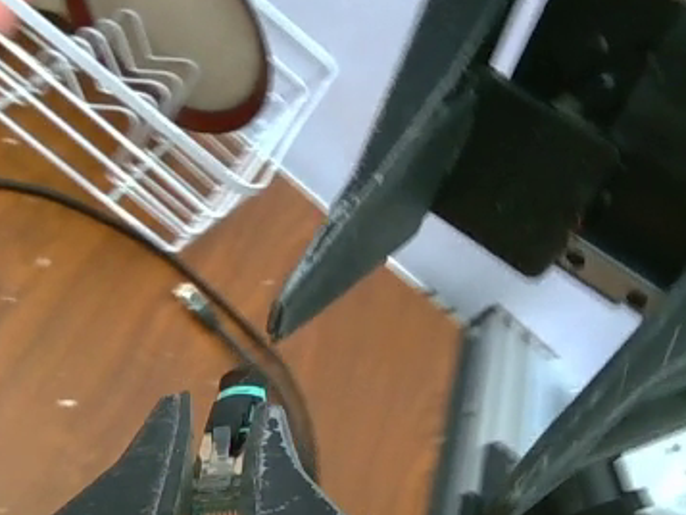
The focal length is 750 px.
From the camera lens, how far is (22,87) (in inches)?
22.59

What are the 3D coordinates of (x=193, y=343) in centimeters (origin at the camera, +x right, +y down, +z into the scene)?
(-11.3, 6.5, 55.6)

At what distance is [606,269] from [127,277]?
16.11 inches

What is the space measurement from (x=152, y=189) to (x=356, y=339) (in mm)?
227

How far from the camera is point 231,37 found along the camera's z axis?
0.58 meters

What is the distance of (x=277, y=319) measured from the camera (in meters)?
0.19

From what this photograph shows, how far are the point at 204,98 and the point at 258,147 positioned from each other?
11.3 cm

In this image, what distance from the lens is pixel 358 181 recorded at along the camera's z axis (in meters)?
0.18

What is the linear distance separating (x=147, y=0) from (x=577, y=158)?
0.48 m

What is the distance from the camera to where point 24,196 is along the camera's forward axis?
0.53 metres

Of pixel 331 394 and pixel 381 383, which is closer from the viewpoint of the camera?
pixel 331 394

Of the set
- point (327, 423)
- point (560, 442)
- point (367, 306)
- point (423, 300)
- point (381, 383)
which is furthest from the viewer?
point (423, 300)

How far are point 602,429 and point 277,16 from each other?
66.3 cm

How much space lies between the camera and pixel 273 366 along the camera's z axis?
1.965 ft

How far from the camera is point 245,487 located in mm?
95

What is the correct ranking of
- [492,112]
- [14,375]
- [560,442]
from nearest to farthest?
[560,442] < [492,112] < [14,375]

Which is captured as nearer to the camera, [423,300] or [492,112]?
[492,112]

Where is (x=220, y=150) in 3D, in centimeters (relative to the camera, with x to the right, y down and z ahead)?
(-11.8, -10.2, 71.4)

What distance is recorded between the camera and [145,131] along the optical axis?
0.63 metres

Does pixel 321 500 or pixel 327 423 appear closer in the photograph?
pixel 321 500

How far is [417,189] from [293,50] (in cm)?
59.8

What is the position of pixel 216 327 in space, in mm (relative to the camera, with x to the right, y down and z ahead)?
(-99, 55, 576)

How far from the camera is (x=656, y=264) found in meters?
0.21
